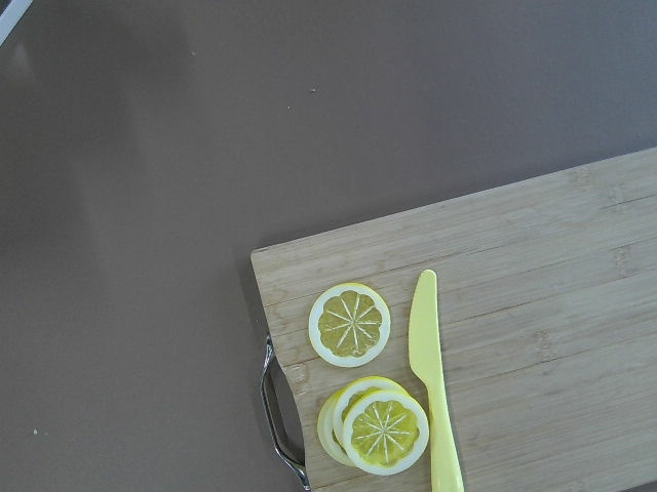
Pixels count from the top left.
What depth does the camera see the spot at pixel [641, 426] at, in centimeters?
34.6 centimeters
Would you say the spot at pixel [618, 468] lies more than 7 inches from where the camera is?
Yes
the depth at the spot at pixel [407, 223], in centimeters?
34.1 centimeters
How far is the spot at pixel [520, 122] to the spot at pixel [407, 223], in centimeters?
11.9 centimeters
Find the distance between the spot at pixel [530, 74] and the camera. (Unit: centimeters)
36.0 centimeters
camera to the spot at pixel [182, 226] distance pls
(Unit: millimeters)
348 millimeters
